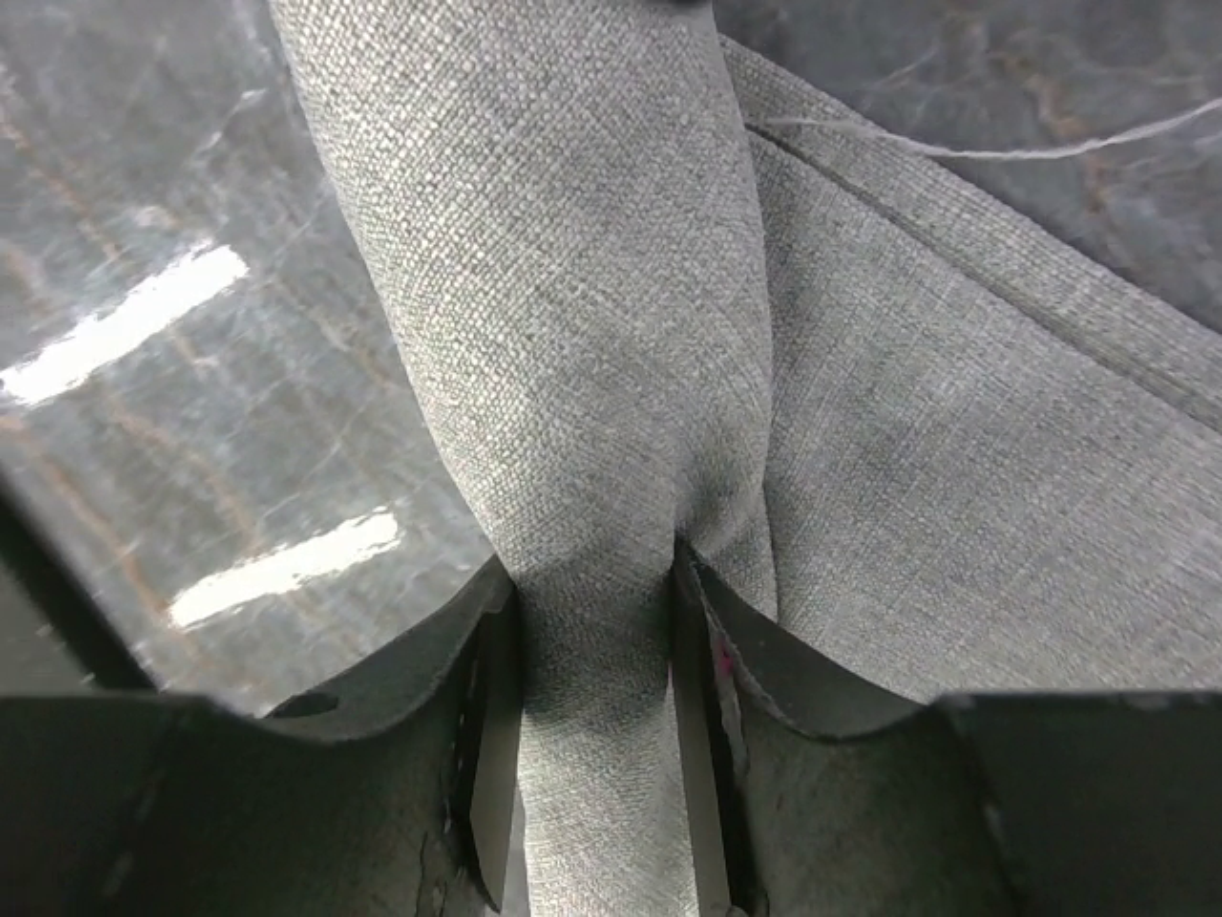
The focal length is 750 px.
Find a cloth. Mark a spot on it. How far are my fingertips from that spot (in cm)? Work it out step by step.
Where the fingertips would meet: pixel (597, 565), depth ~ 14.9 cm
Cloth: pixel (715, 323), depth ~ 11.2 cm
Forward = object depth - fingertip depth = 11.2 - 14.9 = -3.7 cm
Right of the fingertips ~ 1.8 cm
Down from the fingertips ~ -4.1 cm
Total distance = sqrt(forward**2 + right**2 + down**2) = sqrt((-3.7)**2 + 1.8**2 + (-4.1)**2) = 5.8 cm
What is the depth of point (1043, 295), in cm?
12.3
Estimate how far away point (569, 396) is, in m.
0.106
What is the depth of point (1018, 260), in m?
0.122
